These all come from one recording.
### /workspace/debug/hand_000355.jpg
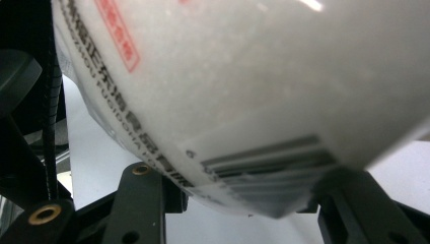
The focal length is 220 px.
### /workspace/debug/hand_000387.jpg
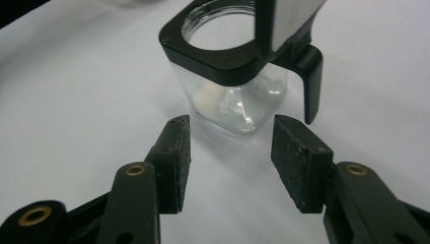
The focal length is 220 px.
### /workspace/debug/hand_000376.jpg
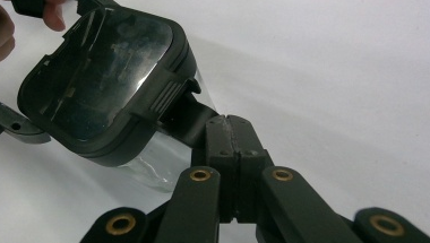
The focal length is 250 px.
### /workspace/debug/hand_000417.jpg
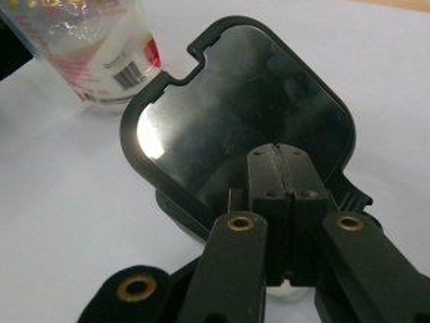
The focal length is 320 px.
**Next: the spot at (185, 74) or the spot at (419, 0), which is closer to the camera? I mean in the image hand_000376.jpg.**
the spot at (185, 74)

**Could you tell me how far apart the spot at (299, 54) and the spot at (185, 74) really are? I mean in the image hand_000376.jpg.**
approx. 11.9 cm

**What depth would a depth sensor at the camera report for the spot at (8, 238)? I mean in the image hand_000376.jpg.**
approx. 18.4 cm

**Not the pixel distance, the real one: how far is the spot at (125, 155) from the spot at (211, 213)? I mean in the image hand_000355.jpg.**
approx. 10.3 cm

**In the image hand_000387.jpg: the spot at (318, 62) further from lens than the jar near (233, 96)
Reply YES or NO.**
NO

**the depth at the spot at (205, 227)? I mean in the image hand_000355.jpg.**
approx. 15.1 cm

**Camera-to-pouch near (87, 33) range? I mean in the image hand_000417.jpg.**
approx. 26.9 cm

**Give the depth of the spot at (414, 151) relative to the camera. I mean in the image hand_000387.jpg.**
approx. 14.9 cm

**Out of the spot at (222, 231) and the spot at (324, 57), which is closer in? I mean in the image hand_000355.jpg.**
the spot at (324, 57)

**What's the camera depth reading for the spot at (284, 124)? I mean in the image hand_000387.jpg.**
approx. 9.1 cm

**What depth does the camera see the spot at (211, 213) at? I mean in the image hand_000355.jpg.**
approx. 15.6 cm

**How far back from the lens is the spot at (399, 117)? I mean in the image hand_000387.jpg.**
approx. 16.4 cm

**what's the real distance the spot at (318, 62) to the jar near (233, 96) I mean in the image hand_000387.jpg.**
approx. 9.7 cm

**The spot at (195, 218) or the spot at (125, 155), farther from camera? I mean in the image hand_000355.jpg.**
the spot at (125, 155)

